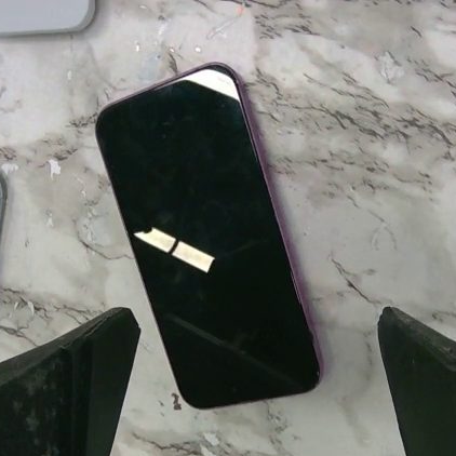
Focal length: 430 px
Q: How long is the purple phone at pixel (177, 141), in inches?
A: 5.7 in.
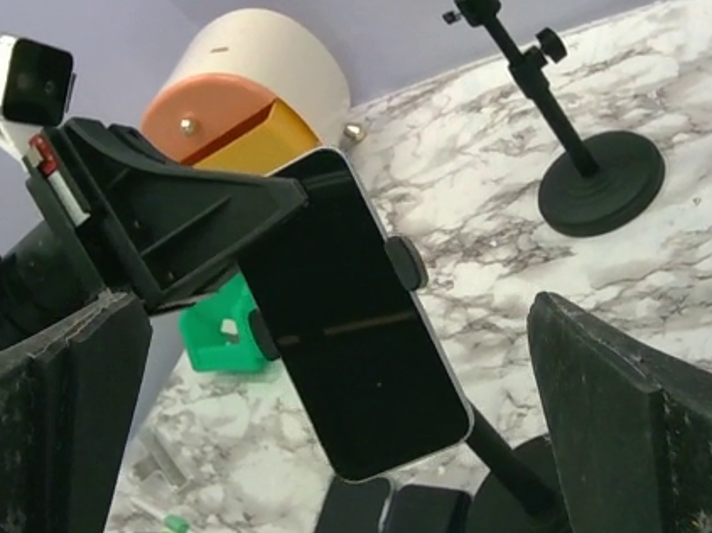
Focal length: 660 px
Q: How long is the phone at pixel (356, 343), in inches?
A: 4.8 in.
